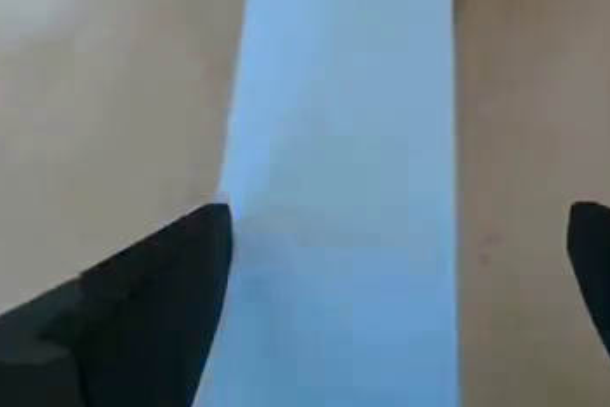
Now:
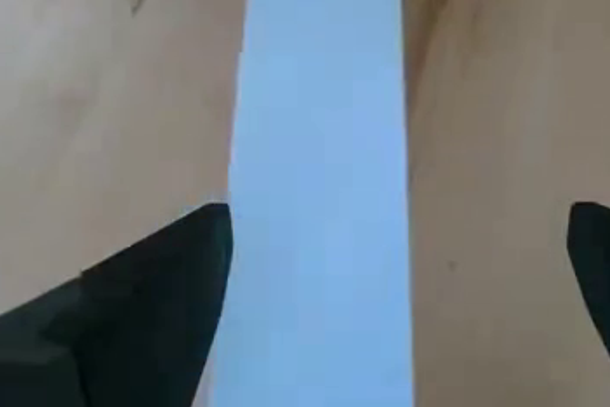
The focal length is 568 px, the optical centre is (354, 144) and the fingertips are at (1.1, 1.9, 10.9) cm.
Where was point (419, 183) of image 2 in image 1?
[462, 169]
